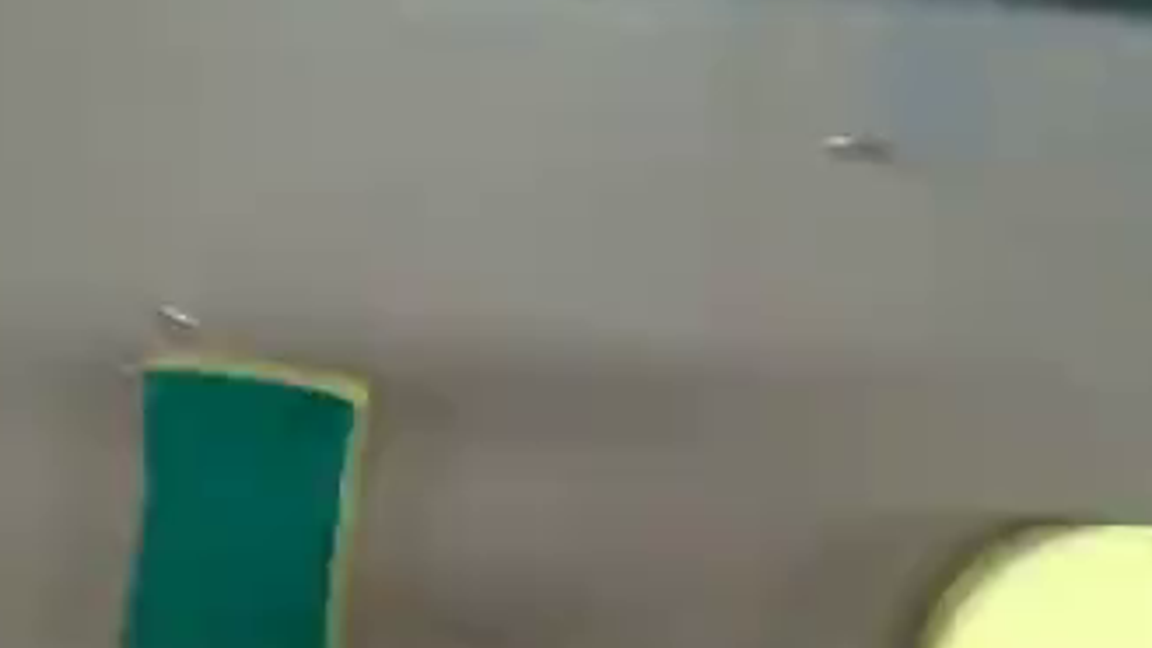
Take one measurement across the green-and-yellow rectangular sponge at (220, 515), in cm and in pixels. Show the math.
Actual span: about 6.6 cm
Edges: (146, 507), (351, 531)
Span in pixels = sqrt((351 - 146)^2 + (531 - 507)^2) = 206 px
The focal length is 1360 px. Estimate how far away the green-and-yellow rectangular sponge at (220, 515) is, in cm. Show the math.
Distance = focal length * actual span / span in pixels = 1360 * 6.6 / 206 = 43.6 cm
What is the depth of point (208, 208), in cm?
43.7
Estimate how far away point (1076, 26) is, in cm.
42.2
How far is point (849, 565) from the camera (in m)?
0.46
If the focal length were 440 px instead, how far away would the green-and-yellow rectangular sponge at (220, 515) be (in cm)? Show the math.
Distance = focal length * actual span / span in pixels = 440 * 6.6 / 206 = 14.1 cm
